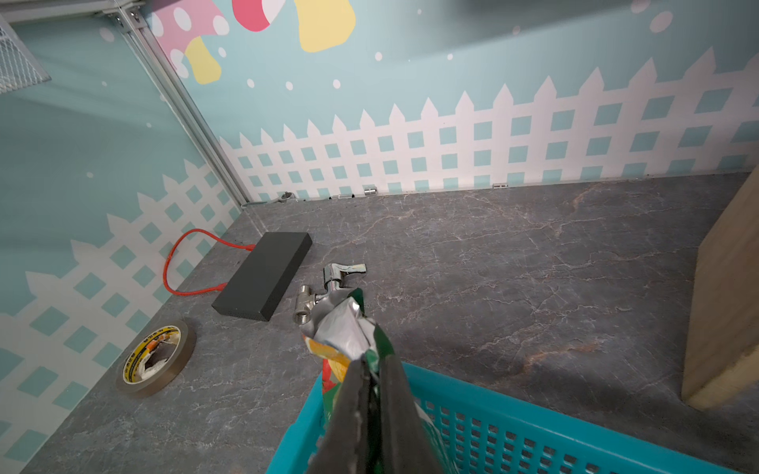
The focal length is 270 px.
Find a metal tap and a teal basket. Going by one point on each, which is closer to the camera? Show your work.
Metal tap: at (336, 270), depth ≈ 40.6 cm
Teal basket: at (504, 435), depth ≈ 15.8 cm
Comparison: 15.8 < 40.6
Answer: teal basket
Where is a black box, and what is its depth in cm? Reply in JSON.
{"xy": [249, 298], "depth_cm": 40.8}
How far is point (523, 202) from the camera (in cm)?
44.9
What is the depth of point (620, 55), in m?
0.370
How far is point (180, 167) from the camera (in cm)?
57.6
